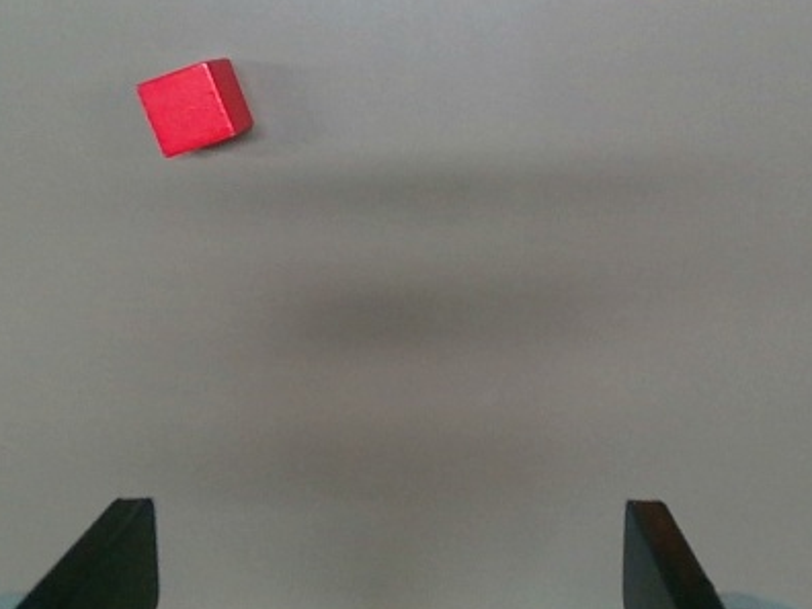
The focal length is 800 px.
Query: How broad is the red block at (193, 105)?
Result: 5.8 centimeters
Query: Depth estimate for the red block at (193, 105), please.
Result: 48.8 centimeters
